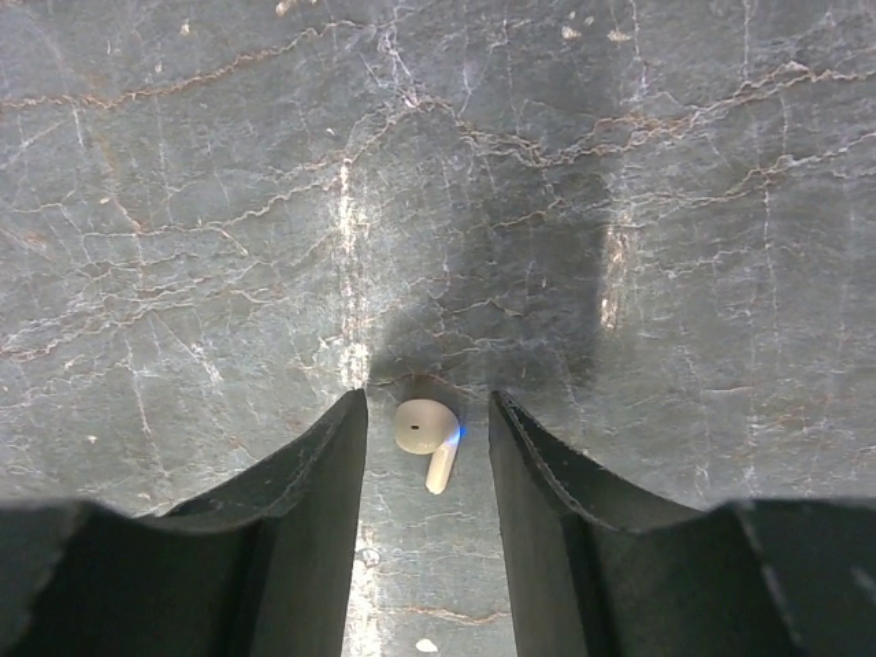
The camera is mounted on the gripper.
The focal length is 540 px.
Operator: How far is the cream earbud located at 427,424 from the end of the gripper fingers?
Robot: 0.8 centimetres
